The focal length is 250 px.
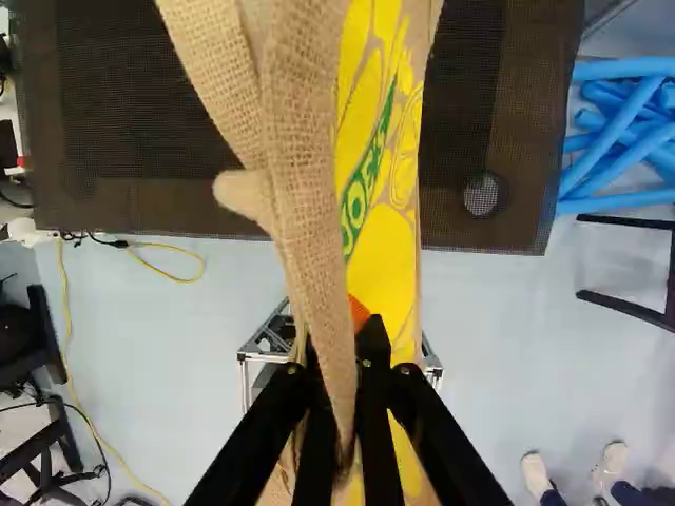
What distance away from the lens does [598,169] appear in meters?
0.933

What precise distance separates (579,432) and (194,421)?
2.127 meters

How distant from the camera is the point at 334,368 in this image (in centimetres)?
12.2

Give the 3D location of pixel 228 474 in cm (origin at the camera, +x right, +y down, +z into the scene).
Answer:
(-4.0, 7.1, 8.2)

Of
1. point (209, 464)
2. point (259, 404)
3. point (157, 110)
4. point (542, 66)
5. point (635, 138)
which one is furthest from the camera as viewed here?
point (209, 464)

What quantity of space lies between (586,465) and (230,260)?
2.239 m

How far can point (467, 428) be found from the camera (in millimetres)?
1379

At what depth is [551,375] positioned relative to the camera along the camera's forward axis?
4.130 feet

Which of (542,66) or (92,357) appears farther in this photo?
(92,357)

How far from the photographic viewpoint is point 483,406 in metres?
1.338

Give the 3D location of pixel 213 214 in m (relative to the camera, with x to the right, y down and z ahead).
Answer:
(-0.274, -0.098, 0.514)

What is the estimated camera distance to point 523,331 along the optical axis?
4.006 feet

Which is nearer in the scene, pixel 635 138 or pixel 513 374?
pixel 635 138

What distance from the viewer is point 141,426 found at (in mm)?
1440

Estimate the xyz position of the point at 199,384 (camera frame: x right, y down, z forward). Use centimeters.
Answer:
(-80.8, 66.3, 136.5)

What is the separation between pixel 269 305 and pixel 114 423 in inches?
49.37

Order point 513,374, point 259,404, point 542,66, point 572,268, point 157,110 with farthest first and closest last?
point 513,374, point 572,268, point 157,110, point 542,66, point 259,404

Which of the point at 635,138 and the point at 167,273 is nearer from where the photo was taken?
the point at 635,138

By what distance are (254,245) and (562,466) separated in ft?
6.804

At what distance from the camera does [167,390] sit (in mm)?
1380

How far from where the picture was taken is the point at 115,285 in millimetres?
1255

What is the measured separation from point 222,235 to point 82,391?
1.750m

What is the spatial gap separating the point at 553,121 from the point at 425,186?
0.805ft
